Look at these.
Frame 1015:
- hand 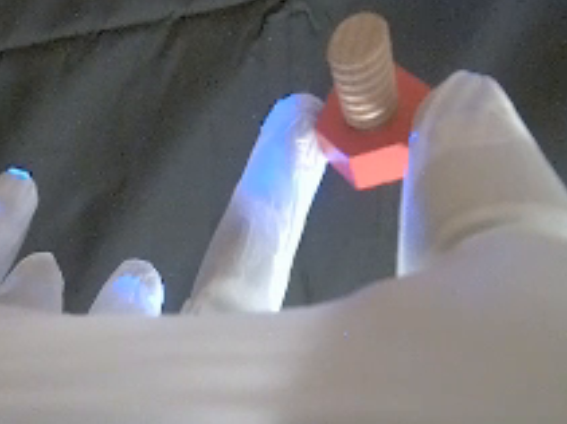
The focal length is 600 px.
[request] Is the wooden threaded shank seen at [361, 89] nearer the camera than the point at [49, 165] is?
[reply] yes
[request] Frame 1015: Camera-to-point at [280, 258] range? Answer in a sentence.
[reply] Along the camera's viewing axis, the point at [280, 258] is 14.6 cm out.
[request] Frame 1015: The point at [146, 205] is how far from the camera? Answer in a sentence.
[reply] The camera's distance to the point at [146, 205] comes out to 58.0 cm.
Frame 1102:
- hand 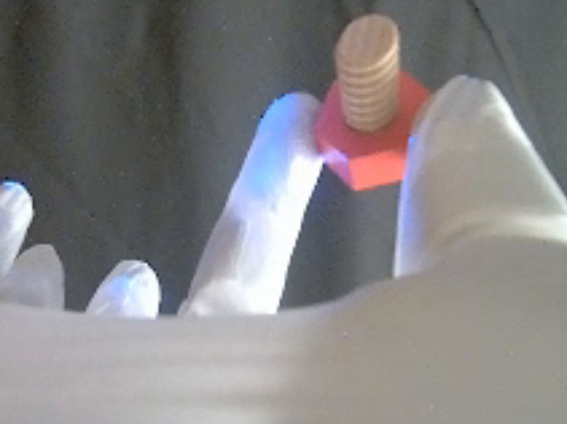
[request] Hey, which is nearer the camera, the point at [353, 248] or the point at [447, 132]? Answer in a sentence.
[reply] In the depth comparison of the point at [353, 248] and the point at [447, 132], the closer one is the point at [447, 132].
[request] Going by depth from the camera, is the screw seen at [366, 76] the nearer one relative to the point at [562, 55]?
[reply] yes
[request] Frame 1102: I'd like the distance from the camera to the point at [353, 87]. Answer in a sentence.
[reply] Along the camera's viewing axis, the point at [353, 87] is 13.6 cm out.
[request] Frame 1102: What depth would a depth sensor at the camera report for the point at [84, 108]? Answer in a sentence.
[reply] In camera coordinates, the point at [84, 108] has a depth of 52.9 cm.
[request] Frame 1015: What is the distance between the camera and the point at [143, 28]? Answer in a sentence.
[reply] The scene depth at the point at [143, 28] is 57.0 cm.
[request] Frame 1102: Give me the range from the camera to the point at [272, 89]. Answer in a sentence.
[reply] The depth of the point at [272, 89] is 57.7 cm.
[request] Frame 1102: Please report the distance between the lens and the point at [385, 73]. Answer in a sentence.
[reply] The distance between the lens and the point at [385, 73] is 13.5 cm.
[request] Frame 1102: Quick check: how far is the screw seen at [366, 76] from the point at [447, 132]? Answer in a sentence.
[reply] The vector from the screw seen at [366, 76] to the point at [447, 132] has a length of 2.4 cm.
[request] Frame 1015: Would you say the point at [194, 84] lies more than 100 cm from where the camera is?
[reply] no
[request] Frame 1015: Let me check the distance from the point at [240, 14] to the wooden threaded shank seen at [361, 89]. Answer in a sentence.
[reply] Taking depth into account, the point at [240, 14] and the wooden threaded shank seen at [361, 89] are 51.3 cm apart.
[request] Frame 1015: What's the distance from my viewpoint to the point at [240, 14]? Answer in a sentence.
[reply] Looking through the camera, the point at [240, 14] is about 62.0 cm away.
